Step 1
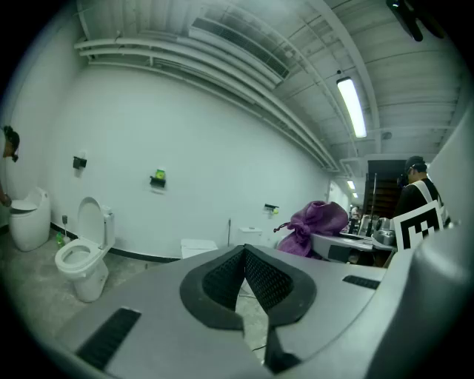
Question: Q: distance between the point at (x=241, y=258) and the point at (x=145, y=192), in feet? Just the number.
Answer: 5.0

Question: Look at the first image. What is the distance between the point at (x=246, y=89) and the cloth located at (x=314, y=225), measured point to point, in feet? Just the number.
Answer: 5.9

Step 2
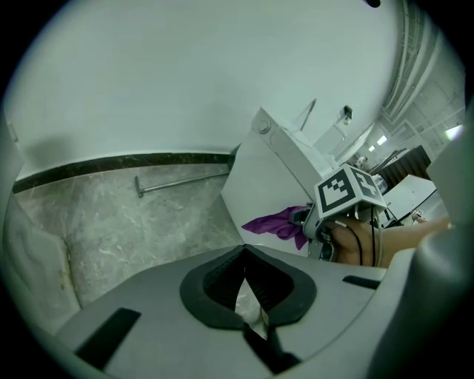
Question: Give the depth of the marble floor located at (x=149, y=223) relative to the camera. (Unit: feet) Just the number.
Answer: 1.3

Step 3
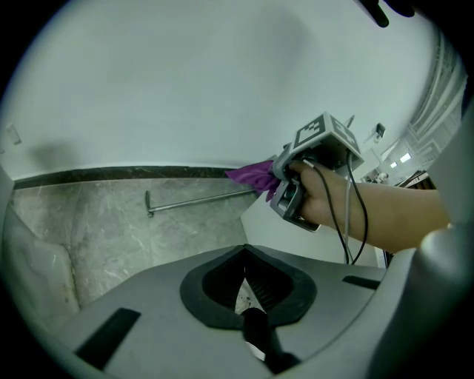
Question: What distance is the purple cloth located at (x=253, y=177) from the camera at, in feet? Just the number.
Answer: 1.0

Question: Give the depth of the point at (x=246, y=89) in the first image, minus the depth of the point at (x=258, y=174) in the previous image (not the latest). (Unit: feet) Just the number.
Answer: 2.7

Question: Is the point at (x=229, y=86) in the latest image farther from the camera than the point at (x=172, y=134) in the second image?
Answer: No

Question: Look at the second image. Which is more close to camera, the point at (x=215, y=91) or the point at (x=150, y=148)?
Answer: point at (x=215, y=91)

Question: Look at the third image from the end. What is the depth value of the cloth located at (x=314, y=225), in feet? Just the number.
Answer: 0.5

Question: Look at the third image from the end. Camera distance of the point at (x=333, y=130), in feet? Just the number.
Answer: 6.3

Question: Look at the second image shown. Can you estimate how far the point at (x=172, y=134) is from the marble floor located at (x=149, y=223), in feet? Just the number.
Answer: 1.4

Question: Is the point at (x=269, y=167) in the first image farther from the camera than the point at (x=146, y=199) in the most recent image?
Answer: Yes

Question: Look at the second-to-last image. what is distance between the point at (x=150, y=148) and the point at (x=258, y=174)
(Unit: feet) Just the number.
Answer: 1.8

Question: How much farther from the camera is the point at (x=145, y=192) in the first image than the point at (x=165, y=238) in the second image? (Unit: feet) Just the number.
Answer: 2.2

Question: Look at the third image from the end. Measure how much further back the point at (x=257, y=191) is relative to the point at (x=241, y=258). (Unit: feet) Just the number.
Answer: 5.9

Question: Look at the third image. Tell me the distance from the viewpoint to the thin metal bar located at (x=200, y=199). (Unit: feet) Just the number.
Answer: 1.8

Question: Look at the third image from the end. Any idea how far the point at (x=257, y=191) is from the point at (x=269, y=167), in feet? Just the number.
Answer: 1.7

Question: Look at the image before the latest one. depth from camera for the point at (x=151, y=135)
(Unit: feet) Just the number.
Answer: 1.4

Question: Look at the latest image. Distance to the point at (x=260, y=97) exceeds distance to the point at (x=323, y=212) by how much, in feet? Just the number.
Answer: 0.7

